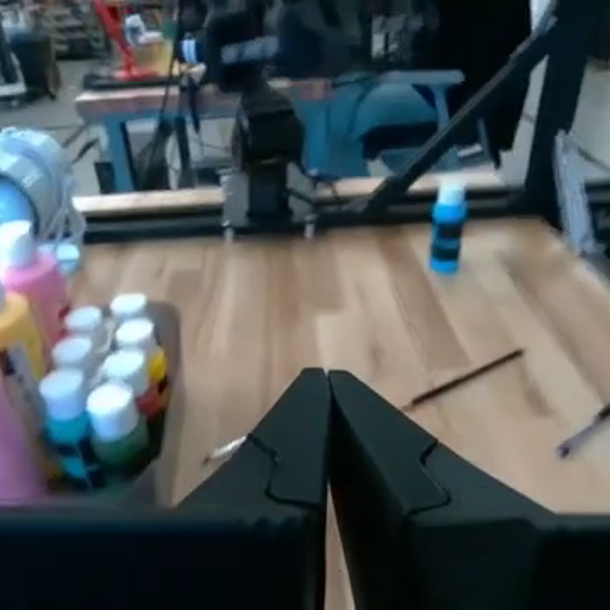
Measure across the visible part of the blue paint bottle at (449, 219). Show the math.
Real size ≈ 10.3 cm
Edges: (447, 273), (451, 182)
Size in pixels = √((451 - 447)² + (273 - 182)²) = 91 px
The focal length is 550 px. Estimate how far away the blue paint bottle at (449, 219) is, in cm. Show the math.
Depth = focal length · real size / size in pixels = 550 · 10.3 / 91 = 62.3 cm
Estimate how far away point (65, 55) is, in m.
5.441
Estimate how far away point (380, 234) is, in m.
0.721
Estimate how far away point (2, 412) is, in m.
0.307
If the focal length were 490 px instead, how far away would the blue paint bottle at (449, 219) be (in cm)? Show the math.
Depth = focal length · real size / size in pixels = 490 · 10.3 / 91 = 55.5 cm
